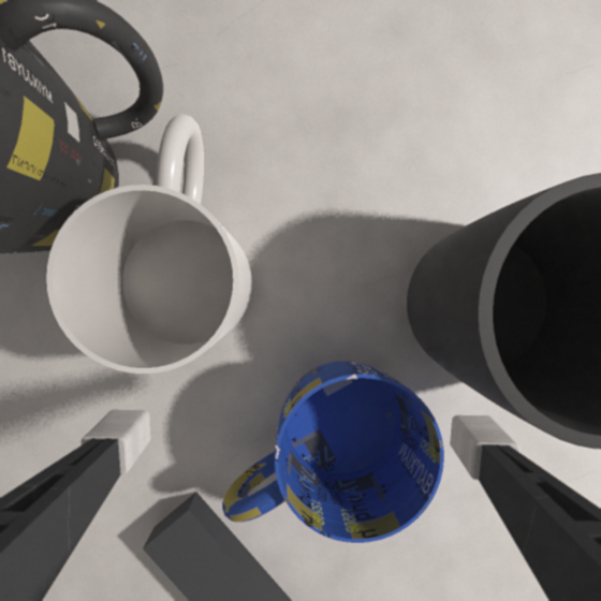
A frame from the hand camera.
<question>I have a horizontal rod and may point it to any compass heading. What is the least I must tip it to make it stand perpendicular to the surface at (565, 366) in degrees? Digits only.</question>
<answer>4</answer>
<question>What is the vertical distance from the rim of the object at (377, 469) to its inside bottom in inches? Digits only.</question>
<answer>2.2</answer>
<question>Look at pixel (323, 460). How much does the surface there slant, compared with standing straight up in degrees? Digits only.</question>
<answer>90</answer>
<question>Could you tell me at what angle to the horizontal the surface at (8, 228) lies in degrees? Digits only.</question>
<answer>87</answer>
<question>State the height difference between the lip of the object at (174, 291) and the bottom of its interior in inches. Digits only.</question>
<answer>2.8</answer>
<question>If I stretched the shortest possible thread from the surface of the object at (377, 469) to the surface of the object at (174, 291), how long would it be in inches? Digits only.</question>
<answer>1.7</answer>
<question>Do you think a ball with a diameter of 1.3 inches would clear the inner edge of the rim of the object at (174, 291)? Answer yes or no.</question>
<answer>yes</answer>
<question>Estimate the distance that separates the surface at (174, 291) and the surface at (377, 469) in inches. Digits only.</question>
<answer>5.8</answer>
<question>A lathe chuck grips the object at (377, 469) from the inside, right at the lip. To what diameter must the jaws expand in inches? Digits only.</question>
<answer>2.7</answer>
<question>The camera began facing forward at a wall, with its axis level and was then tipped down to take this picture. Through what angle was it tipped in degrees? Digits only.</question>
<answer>87</answer>
